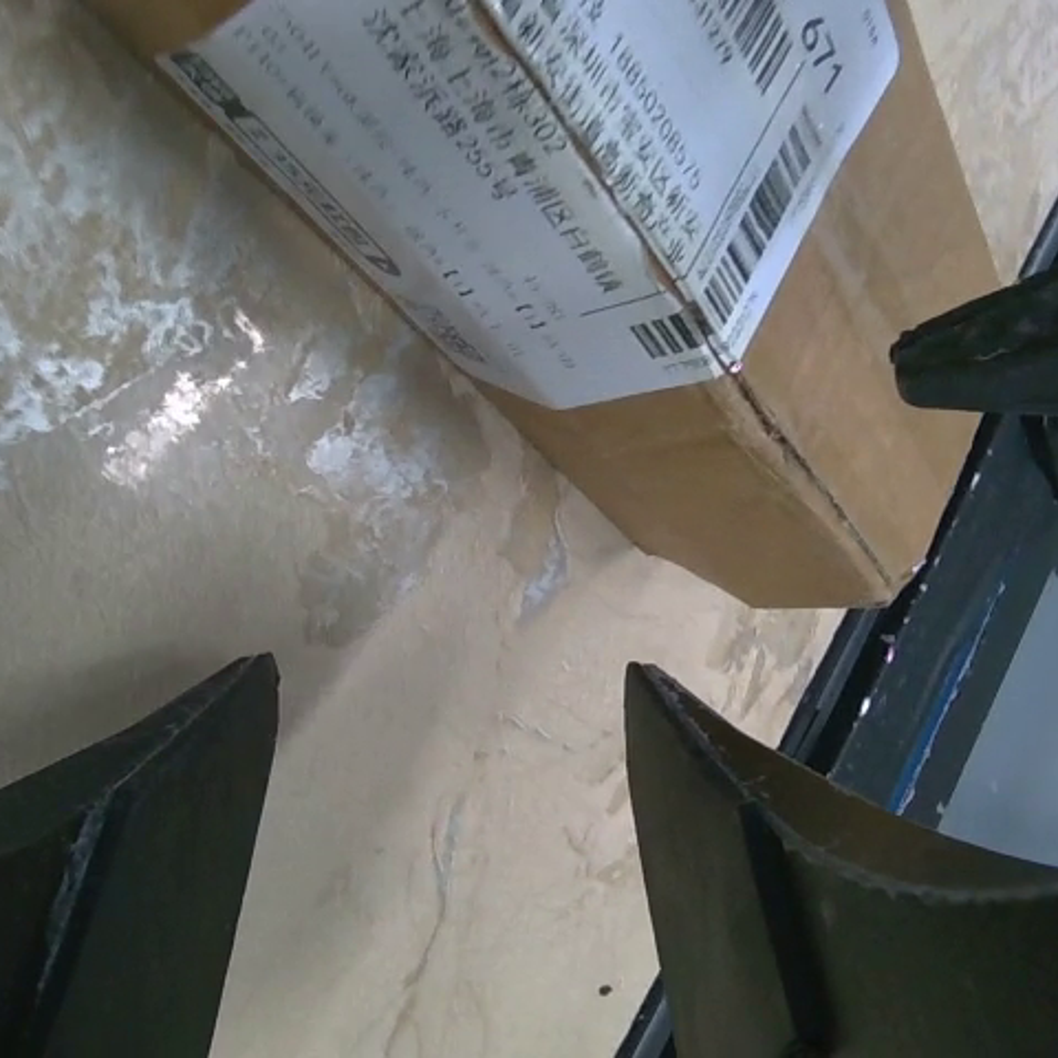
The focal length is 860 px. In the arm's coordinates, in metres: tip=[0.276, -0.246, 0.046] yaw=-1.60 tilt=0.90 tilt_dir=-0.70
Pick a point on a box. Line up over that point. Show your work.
Box: pixel (668, 219)
Spot straight below the gripper: (343, 629)
Offset right in the image ≈ 0.009 m
Offset up in the image ≈ 0.072 m
Image right, in the arm's axes = (cos(yaw), sin(yaw)) = (cos(-1.60), sin(-1.60)) = (-0.029, -1.000)
Image up, in the arm's axes = (-sin(yaw), cos(yaw)) = (1.000, -0.029)
Move = offset right × image right + offset up × image up = 0.009 × (-0.029, -1.000) + 0.072 × (1.000, -0.029) = (0.072, -0.011) m
Target = tip + move = (0.276, -0.246) + (0.072, -0.011) = (0.348, -0.257) m
Distance to move = √(0.072² + (-0.011)²) = 0.073 m
Lined up already (within 0.02 m)? 0.073 ≥ 0.02, so no
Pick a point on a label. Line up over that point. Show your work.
Label: pixel (444, 155)
Spot straight below the gripper: (343, 629)
Offset right in the image ≈ -0.016 m (measured parallel to the ground, though from here the point appears right of the landing spot)
Offset up in the image ≈ 0.079 m
Image right, in the arm's axes = (cos(yaw), sin(yaw)) = (cos(-1.60), sin(-1.60)) = (-0.029, -1.000)
Image up, in the arm's axes = (-sin(yaw), cos(yaw)) = (1.000, -0.029)
Move = offset right × image right + offset up × image up = -0.016 × (-0.029, -1.000) + 0.079 × (1.000, -0.029) = (0.079, 0.014) m
Target = tip + move = (0.276, -0.246) + (0.079, 0.014) = (0.355, -0.232) m
Distance to move = √(0.079² + 0.014²) = 0.080 m
Lined up already (within 0.02 m)? 0.080 ≥ 0.02, so no
